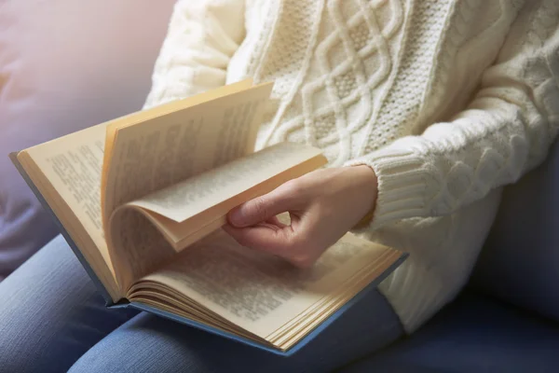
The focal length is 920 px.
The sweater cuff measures 79 millimeters across.
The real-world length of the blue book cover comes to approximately 263 millimeters.
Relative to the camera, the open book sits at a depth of 663 millimeters.
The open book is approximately 266 millimeters in width.
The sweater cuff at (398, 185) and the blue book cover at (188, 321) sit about 212 millimeters from each other.
